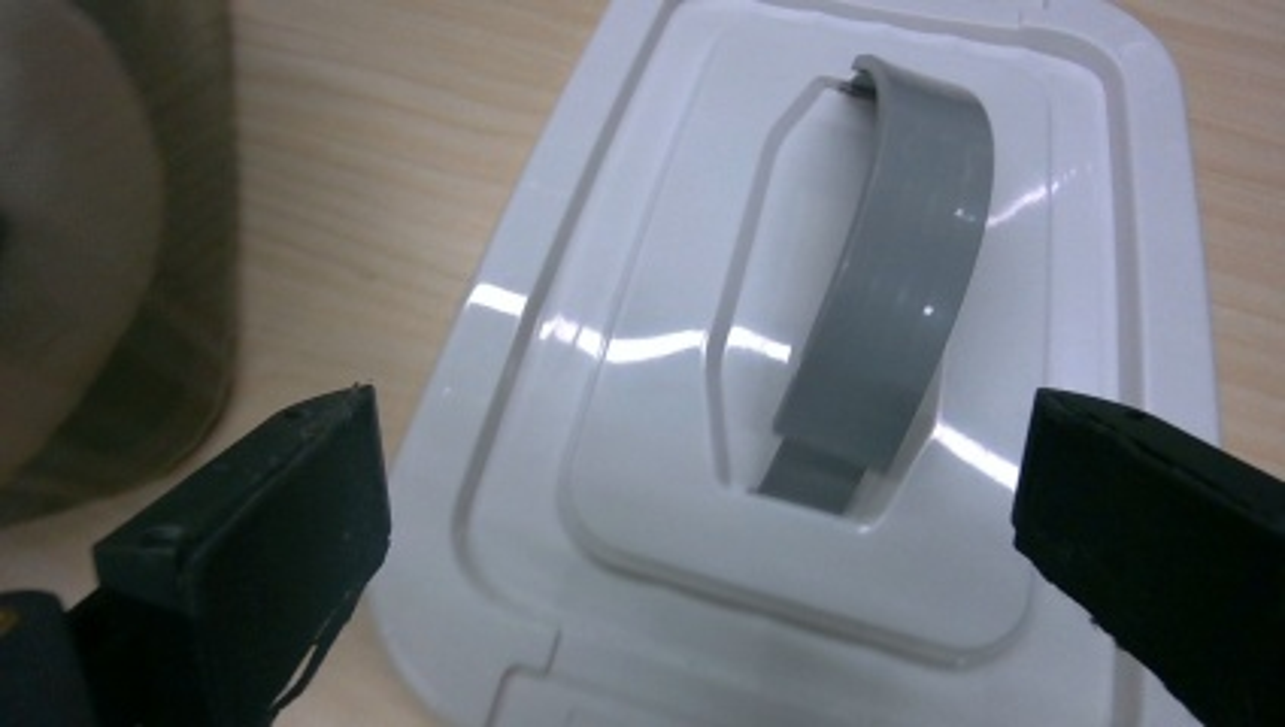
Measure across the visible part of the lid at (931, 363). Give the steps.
Physical span ≈ 18.1 cm
Edge pixels: (442, 360), (1212, 365)
Span in the image = sqrt((1212 - 442)^2 + (365 - 360)^2) = 770 px
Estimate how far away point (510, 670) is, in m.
0.126
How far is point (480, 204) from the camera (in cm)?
18.8
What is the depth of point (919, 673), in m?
0.133
